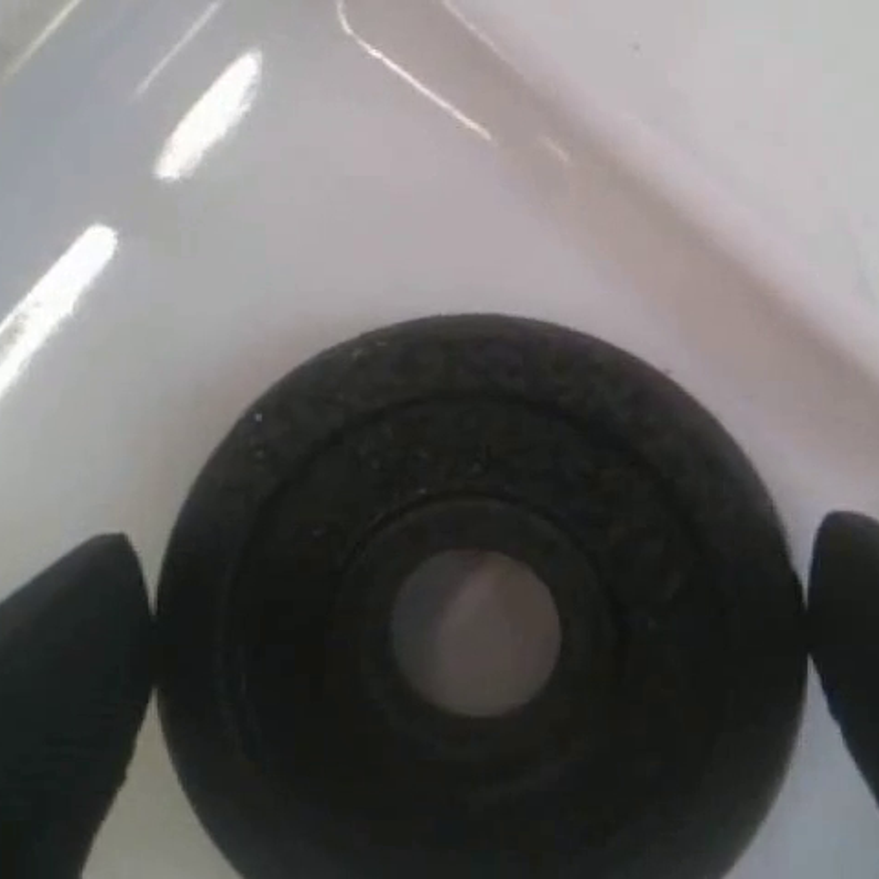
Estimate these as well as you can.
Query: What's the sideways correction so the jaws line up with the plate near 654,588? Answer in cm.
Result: right: 2.4
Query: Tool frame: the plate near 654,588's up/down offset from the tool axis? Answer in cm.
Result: up: 0.9
